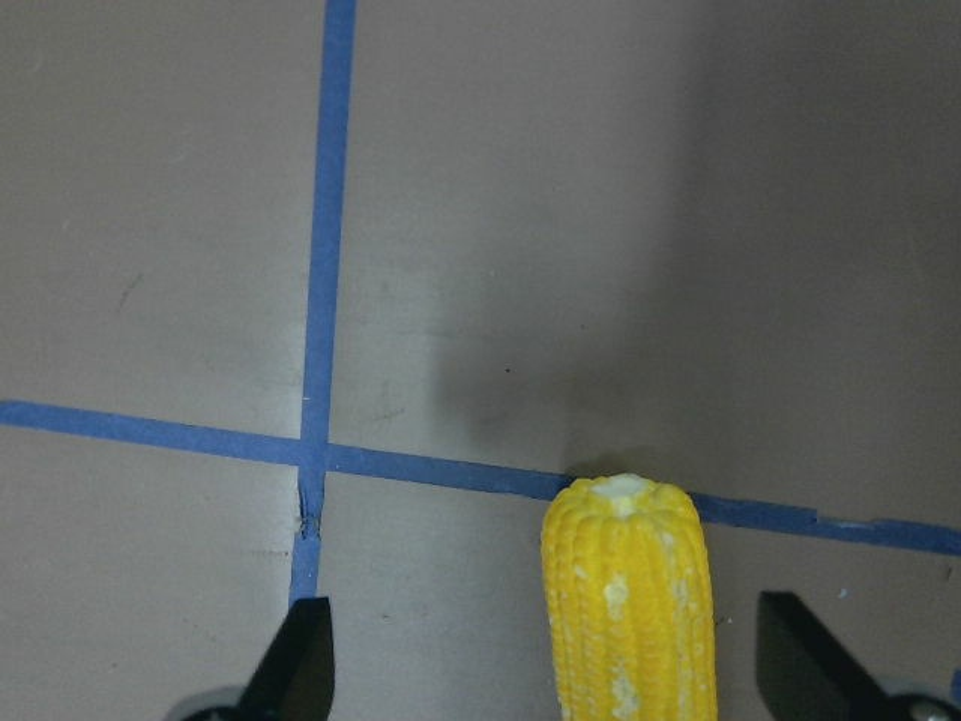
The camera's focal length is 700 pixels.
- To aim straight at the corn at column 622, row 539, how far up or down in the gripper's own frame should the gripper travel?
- Up 0.4 cm
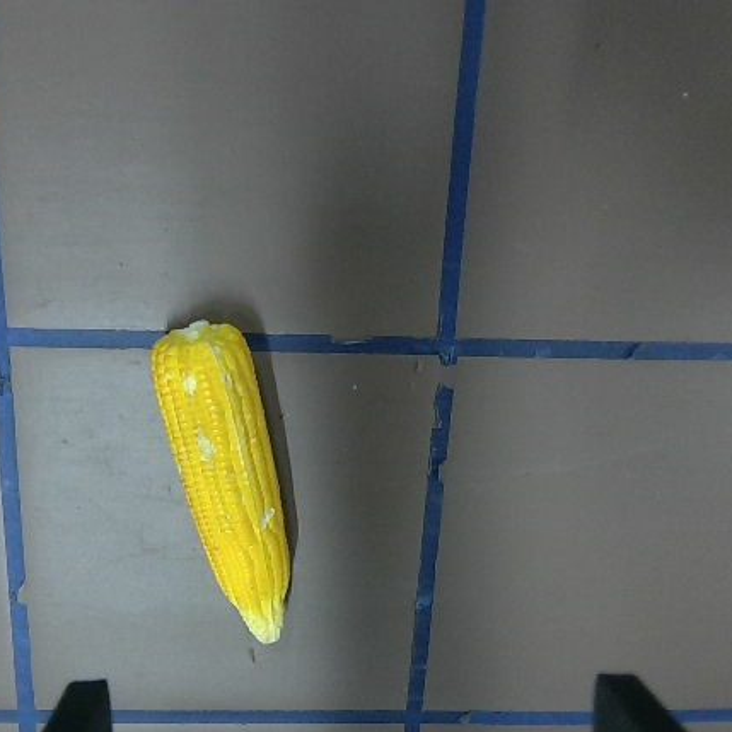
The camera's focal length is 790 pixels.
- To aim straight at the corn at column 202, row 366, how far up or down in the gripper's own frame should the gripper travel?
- Up 5.5 cm
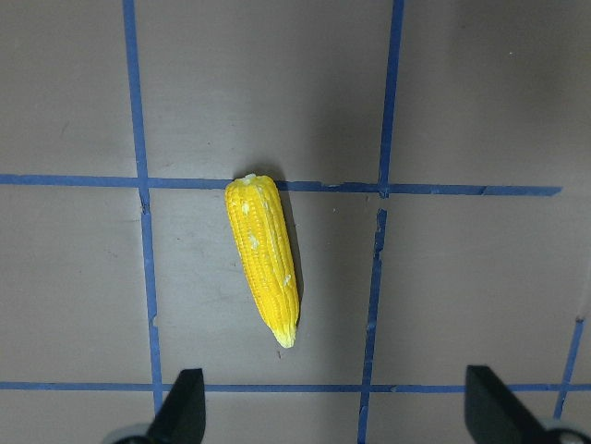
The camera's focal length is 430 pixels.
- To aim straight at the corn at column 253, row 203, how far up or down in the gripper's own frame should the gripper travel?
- Up 5.0 cm
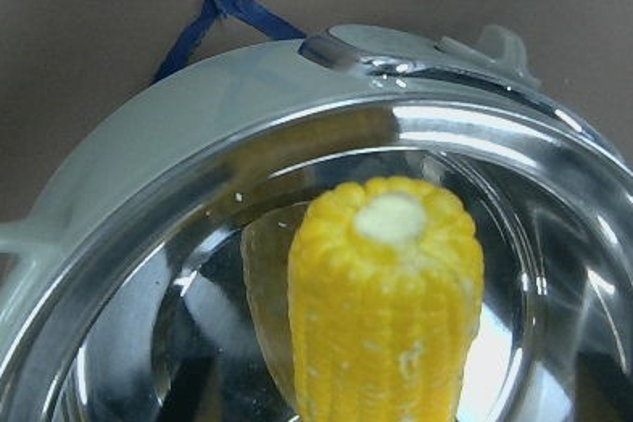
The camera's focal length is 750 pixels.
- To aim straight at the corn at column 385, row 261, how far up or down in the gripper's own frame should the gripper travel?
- Up 0.5 cm
